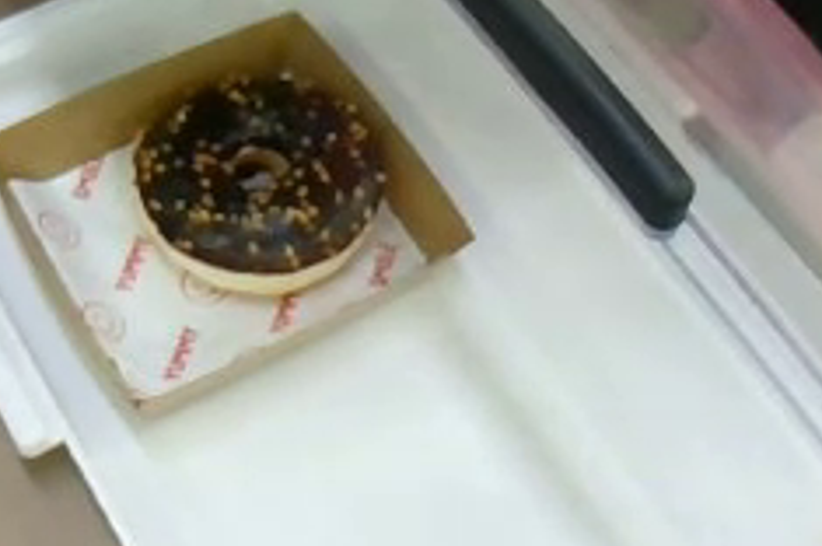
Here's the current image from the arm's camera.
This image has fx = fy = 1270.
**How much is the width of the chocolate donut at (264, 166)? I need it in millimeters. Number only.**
92

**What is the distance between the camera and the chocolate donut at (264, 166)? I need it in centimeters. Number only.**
47.7

